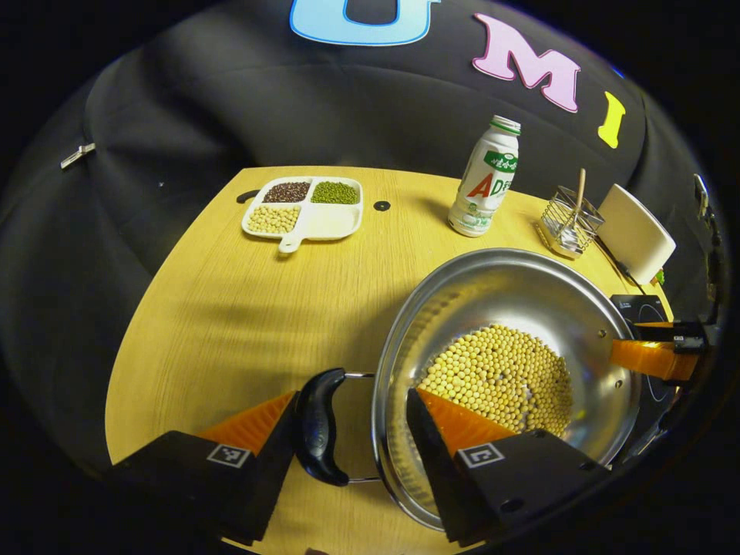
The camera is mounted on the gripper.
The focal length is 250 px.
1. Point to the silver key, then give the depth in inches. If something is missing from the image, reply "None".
None
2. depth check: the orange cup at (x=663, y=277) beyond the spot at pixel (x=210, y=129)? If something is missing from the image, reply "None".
None
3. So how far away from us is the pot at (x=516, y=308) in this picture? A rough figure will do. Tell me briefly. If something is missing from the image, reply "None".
Looks like 9 in.
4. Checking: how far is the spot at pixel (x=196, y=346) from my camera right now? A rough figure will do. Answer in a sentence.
The depth is 7 in.
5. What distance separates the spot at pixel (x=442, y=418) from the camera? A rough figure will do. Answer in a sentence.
Its depth is about 4 in.
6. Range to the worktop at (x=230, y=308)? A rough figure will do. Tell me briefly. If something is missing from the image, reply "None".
Depth: 8 in.
